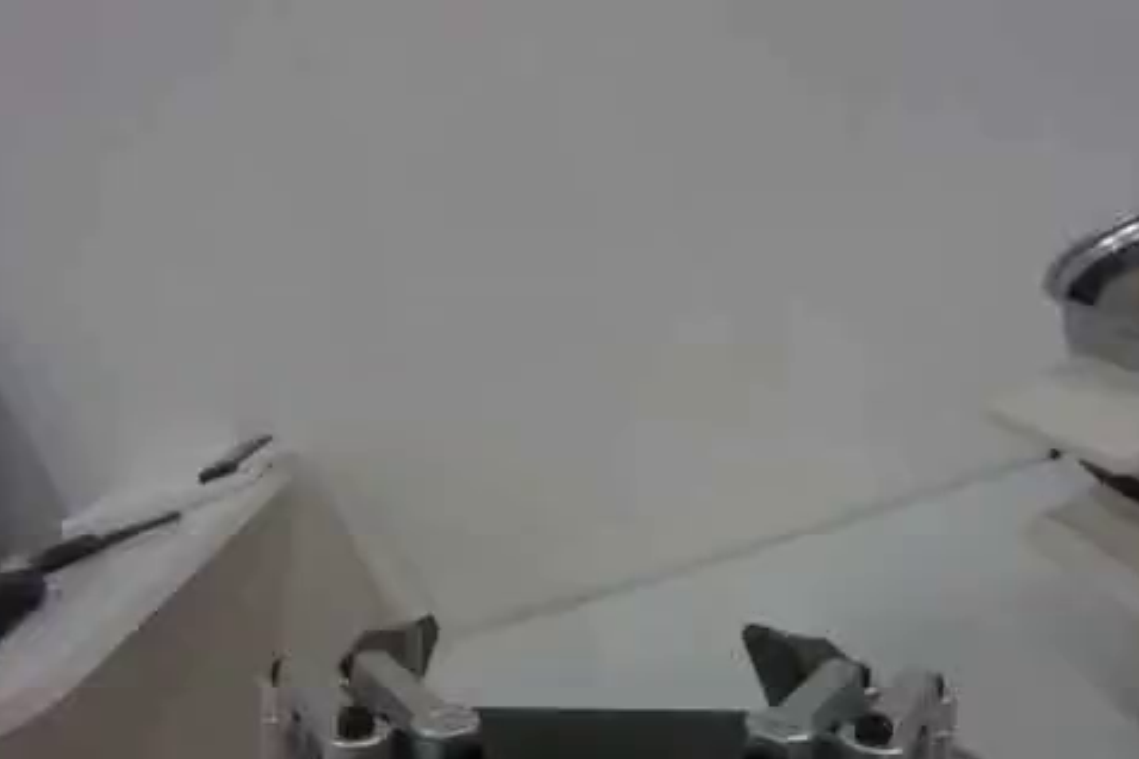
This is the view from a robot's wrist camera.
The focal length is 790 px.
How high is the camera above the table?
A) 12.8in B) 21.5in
A
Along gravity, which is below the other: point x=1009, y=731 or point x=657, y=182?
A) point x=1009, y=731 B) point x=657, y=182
A
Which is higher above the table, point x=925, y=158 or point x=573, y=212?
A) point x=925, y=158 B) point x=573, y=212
B
